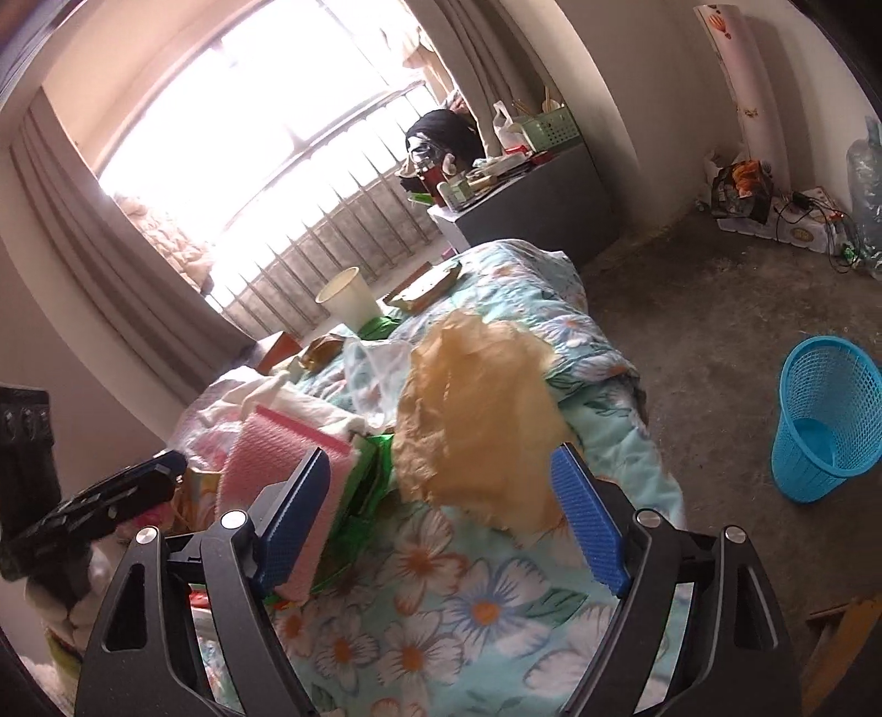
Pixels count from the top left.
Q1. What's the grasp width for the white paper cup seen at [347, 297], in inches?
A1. I'd estimate 2.5 inches.

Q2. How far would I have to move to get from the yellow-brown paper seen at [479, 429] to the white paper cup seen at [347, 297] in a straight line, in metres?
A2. Roughly 0.326 metres in a straight line.

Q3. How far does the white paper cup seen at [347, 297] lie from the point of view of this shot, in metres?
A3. That's 0.439 metres.

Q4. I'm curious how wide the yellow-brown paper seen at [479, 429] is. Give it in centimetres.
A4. Probably around 10.5 centimetres.

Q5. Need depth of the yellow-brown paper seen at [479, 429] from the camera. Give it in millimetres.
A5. 173 millimetres from the camera.

